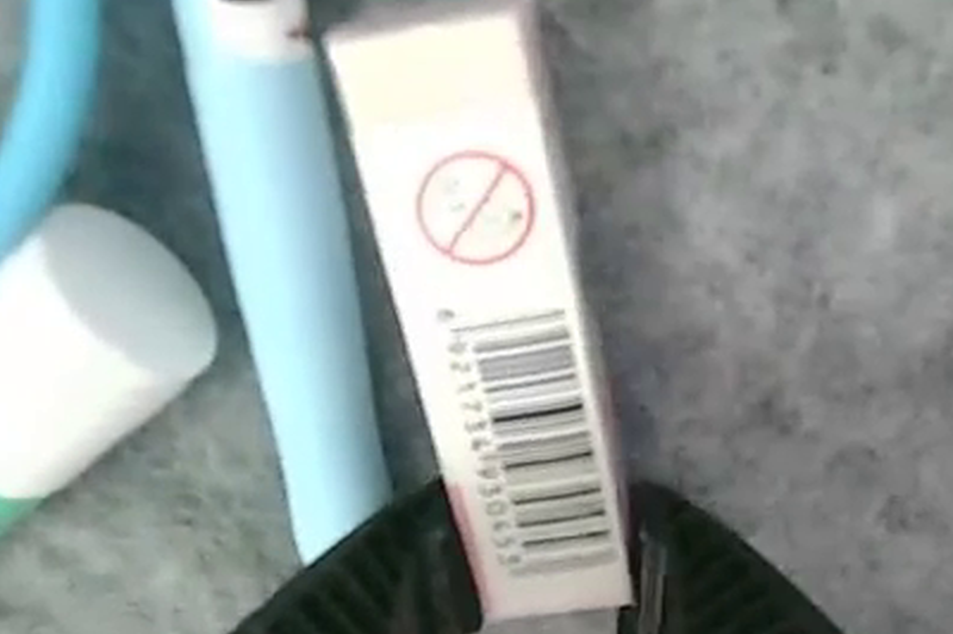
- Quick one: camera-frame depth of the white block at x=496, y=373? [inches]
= 3.9
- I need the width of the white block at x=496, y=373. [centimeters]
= 1.7
